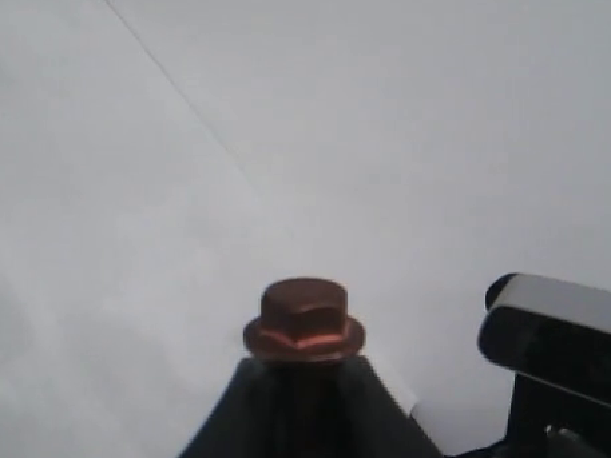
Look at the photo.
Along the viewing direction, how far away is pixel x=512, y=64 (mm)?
Approximately 568 mm.
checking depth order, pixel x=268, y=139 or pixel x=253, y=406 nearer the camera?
Pixel x=253, y=406.
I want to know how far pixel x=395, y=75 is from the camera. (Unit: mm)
Approximately 613 mm.
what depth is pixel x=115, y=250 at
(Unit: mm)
Approximately 500 mm.
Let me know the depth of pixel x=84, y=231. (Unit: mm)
Approximately 486 mm.
